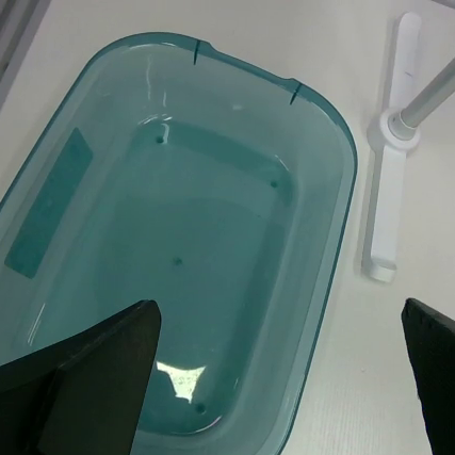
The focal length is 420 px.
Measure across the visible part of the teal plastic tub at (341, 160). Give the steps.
Actual span ≈ 25.8 cm
Edge pixels: (14, 179), (313, 350)
Apparent span = √((313 - 14)² + (350 - 179)²) = 344 px
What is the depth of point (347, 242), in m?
0.447
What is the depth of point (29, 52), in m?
0.425
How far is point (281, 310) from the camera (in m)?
0.389
